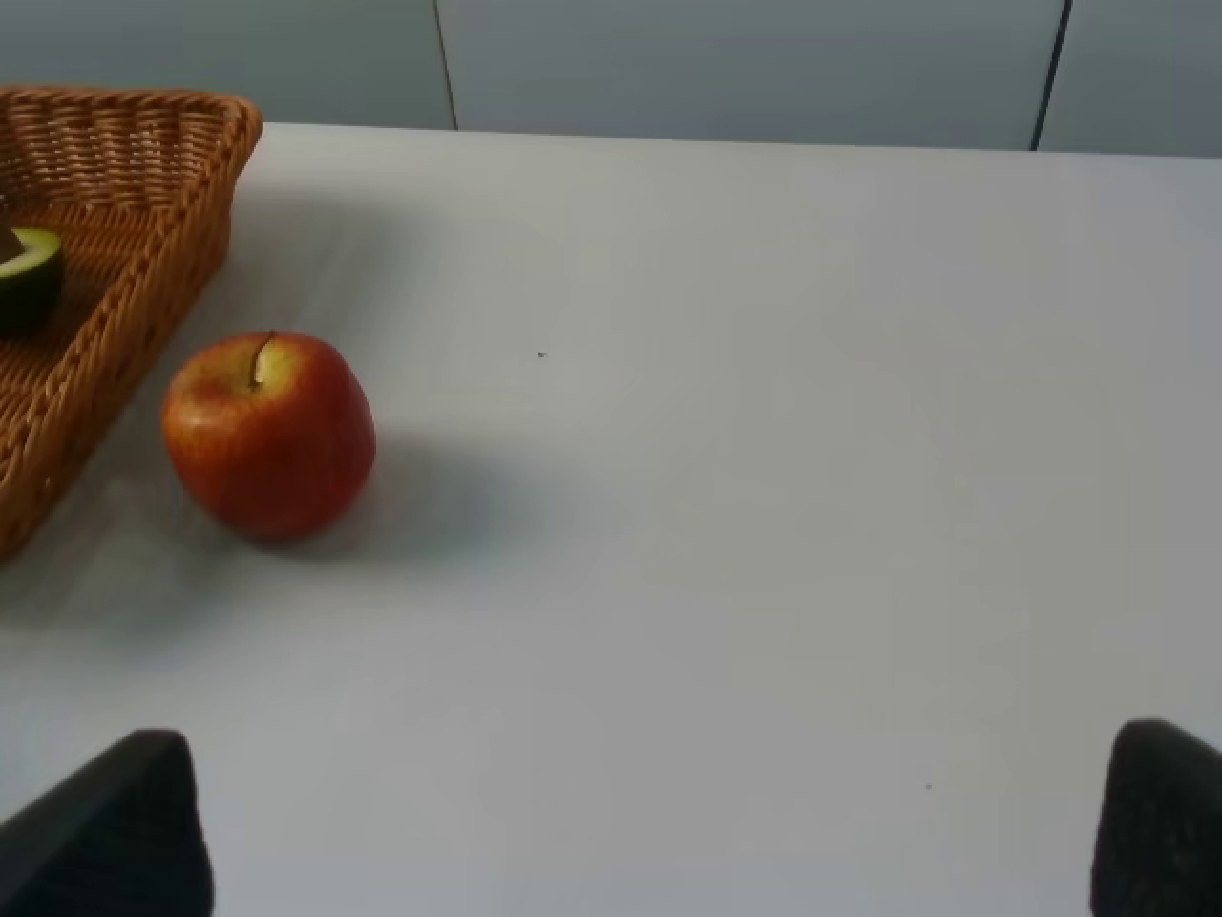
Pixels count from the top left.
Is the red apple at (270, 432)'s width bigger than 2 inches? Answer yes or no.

Yes

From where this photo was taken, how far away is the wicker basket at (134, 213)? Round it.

0.62 meters

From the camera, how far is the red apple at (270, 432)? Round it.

0.43 meters

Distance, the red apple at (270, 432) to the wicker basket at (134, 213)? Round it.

0.25 meters

